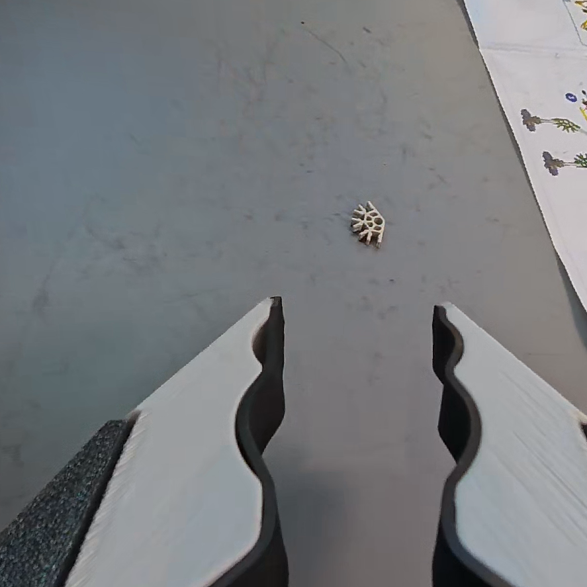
How far away from the viewer does the surface at [542, 359] sit?
~7.8 inches.

distance from camera to the surface at [473, 65]?
~11.9 inches.

The surface at [99, 24] is how far from the surface at [532, 380]?
~10.9 inches.

